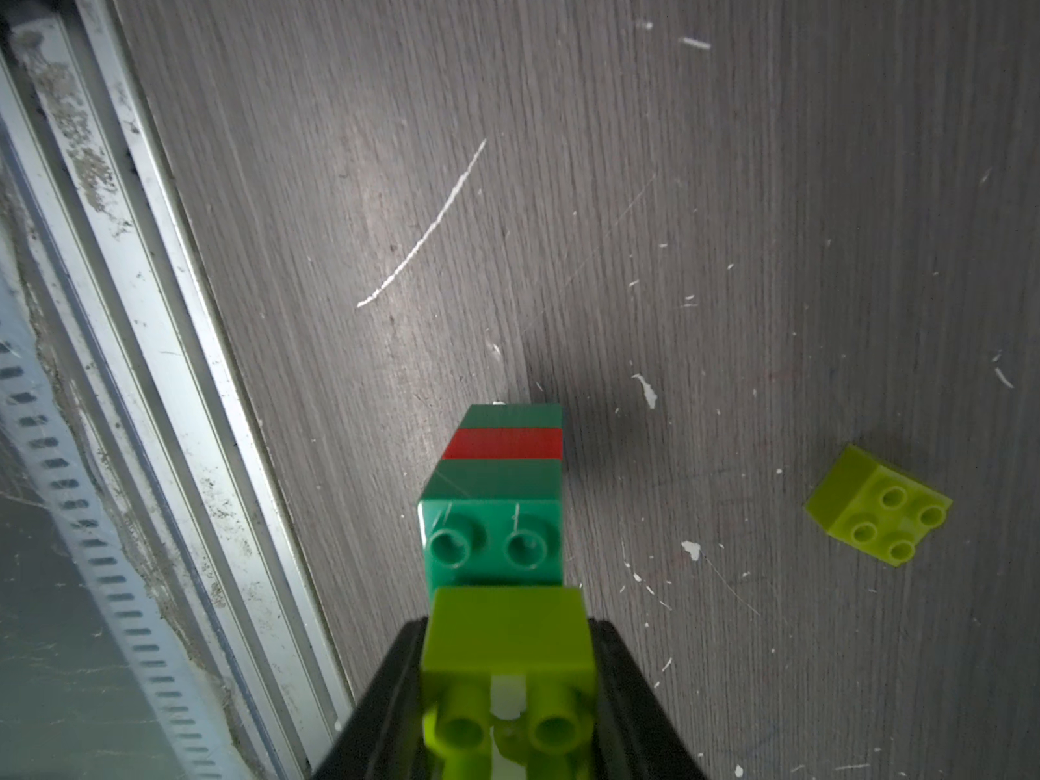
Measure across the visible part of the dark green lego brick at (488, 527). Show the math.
Physical span ≈ 2.9 cm
Edges: (422, 528), (562, 526)
Apparent span = sqrt((562 - 422)^2 + (528 - 526)^2) = 140 px
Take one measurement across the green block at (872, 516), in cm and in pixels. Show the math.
Physical span ≈ 3.1 cm
Edges: (855, 547), (898, 471)
Apparent span = sqrt((898 - 855)^2 + (547 - 471)^2) = 87 px
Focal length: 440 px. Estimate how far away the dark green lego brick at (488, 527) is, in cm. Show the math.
Distance = focal length * physical span / apparent span = 440 * 2.9 / 140 = 9.1 cm
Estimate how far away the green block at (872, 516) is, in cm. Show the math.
Distance = focal length * physical span / apparent span = 440 * 3.1 / 87 = 15.7 cm
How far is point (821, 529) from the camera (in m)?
0.19
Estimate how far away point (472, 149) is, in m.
0.16
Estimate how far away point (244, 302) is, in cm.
18.8
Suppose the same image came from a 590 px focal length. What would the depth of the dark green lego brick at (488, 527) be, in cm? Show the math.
Distance = focal length * physical span / apparent span = 590 * 2.9 / 140 = 12.2 cm
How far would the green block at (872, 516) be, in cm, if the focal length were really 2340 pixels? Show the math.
Distance = focal length * physical span / apparent span = 2340 * 3.1 / 87 = 83.4 cm
